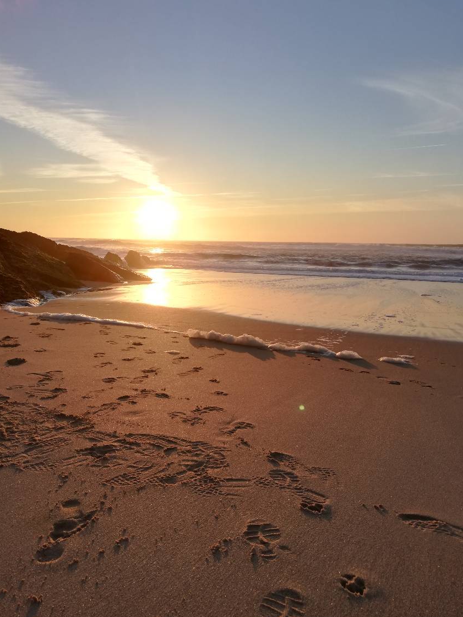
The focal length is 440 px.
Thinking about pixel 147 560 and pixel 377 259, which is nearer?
pixel 147 560

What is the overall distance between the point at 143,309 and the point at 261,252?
106ft

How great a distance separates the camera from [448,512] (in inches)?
87.7

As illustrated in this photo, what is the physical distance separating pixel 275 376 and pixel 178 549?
103 inches

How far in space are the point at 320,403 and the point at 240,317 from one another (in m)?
4.12

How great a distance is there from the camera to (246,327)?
6868 mm

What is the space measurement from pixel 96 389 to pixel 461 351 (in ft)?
15.2

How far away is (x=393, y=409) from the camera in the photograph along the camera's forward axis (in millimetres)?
3604

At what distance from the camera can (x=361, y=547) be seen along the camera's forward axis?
6.46 ft

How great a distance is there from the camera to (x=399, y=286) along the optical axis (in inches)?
561

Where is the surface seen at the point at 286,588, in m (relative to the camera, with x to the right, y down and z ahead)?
(0.22, 1.11, 1.73)

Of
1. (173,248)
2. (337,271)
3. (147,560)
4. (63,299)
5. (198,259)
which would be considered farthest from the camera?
(173,248)

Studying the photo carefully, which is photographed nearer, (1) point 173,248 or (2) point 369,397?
(2) point 369,397

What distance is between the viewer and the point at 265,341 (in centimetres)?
599

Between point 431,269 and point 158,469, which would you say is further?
point 431,269

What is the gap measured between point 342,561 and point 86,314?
21.2 feet

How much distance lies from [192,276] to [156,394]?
12.9 m

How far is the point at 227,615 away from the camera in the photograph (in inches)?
63.1

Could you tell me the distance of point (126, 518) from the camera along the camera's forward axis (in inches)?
82.0

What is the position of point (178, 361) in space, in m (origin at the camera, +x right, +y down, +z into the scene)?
(-0.59, 0.58, 4.78)

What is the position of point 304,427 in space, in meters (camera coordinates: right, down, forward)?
(0.53, 0.86, 3.16)

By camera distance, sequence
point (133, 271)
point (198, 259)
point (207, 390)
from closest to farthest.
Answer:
point (207, 390) < point (133, 271) < point (198, 259)

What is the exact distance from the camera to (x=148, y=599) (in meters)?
1.65
